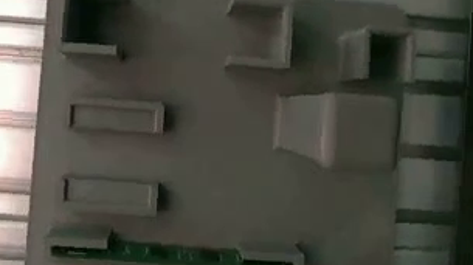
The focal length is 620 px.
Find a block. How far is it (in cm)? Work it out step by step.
Position in the image: (343, 130)
Endpoints: (335, 93), (335, 169)
Size in the image = 169 - 93 = 76 px
True size ≈ 2.8 cm
Distance = focal length * true size / size in the image = 620 * 2.8 / 76 = 22.8 cm
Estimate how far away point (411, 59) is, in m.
0.333
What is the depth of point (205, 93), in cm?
36.5
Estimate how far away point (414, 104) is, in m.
0.376
